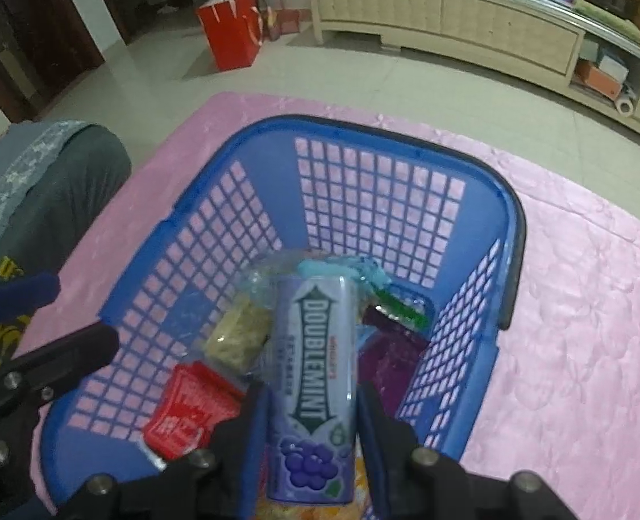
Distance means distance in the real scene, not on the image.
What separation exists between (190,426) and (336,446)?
5.00 inches

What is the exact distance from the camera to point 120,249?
334 millimetres

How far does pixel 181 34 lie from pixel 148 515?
103.30 inches

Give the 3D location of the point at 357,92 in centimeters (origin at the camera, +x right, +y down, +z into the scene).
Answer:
(13.7, -61.0, 115.2)

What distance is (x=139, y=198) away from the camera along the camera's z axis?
37.2 centimetres

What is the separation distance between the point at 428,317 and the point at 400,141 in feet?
0.44

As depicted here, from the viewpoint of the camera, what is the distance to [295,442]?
0.09 meters

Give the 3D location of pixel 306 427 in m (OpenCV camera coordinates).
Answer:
(-0.004, 0.050, 0.095)

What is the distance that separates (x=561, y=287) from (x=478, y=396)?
21.2cm

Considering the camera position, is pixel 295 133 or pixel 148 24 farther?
pixel 148 24

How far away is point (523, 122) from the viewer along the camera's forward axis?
1.00 meters

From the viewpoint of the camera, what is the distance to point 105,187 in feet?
1.91

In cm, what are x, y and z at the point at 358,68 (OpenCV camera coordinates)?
(15.8, -77.6, 124.5)

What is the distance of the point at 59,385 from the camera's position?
0.265 ft

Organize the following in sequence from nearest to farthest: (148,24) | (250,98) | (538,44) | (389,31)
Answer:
(250,98) < (538,44) < (389,31) < (148,24)

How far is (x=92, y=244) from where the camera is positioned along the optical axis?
1.133 feet

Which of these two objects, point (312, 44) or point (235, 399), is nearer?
point (235, 399)

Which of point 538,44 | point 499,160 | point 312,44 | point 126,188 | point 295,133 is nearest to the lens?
point 295,133

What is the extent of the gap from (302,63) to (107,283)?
1336mm

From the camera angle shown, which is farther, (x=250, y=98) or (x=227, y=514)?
(x=250, y=98)

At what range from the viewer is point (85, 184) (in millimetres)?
537

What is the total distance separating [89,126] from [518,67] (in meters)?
1.44

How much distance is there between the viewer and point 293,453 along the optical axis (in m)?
0.09
